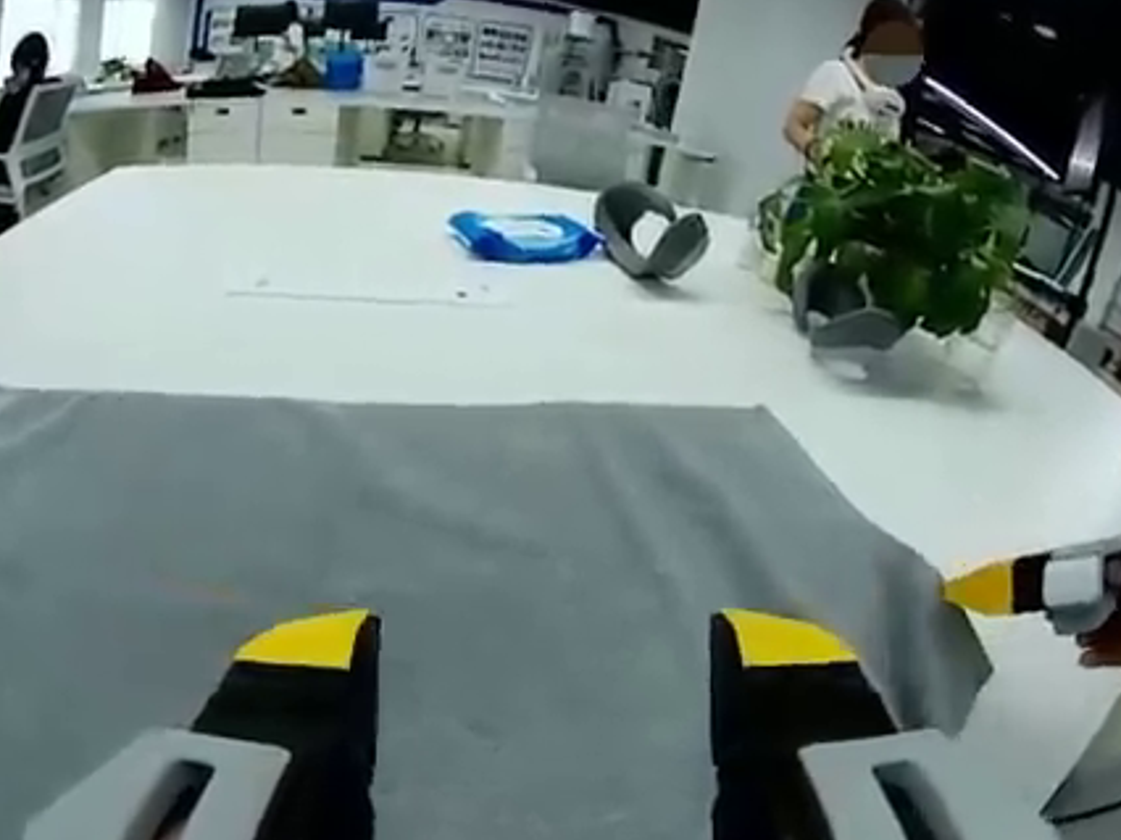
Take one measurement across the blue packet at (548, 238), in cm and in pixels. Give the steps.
Real size ≈ 19.1 cm
Edges: (456, 235), (600, 240)
Size in the image = √((600 − 456)² + (240 − 235)²) = 144 px
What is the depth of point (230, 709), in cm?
6.4
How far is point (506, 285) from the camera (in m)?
0.600
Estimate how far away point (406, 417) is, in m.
0.361
